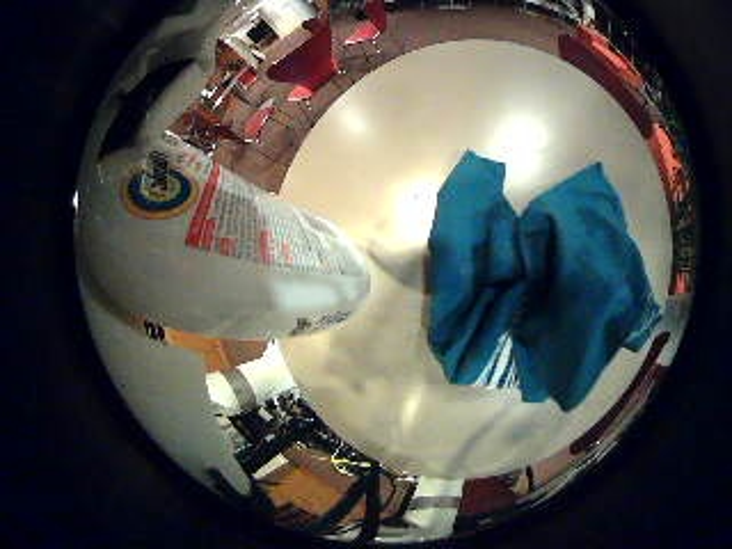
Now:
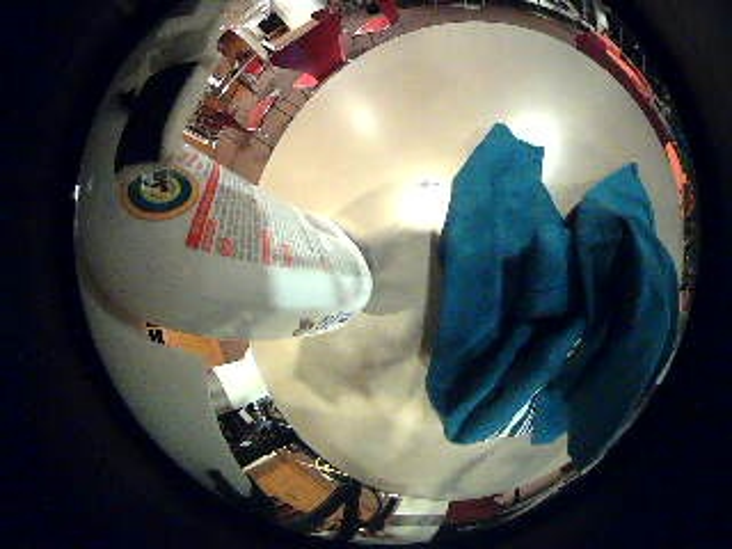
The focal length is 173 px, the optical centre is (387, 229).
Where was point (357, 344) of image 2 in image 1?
[375, 319]
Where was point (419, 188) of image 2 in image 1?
[411, 200]
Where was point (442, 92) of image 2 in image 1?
[430, 116]
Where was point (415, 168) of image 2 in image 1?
[410, 183]
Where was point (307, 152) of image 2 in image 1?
[321, 170]
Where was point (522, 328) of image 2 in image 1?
[489, 290]
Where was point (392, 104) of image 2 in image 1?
[389, 128]
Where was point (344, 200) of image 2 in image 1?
[357, 209]
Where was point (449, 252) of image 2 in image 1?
[437, 243]
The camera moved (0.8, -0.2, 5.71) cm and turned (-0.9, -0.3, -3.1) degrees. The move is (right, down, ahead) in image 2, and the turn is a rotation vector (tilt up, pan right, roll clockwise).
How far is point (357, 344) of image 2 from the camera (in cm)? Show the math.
Match in image 1: (375, 319)
Lens distortion: too large to triangulate
Depth by eye ≈ 14.7 cm
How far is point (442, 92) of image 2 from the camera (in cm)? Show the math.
Match in image 1: (430, 116)
Lens distortion: too large to triangulate
Depth by eye ≈ 18.1 cm
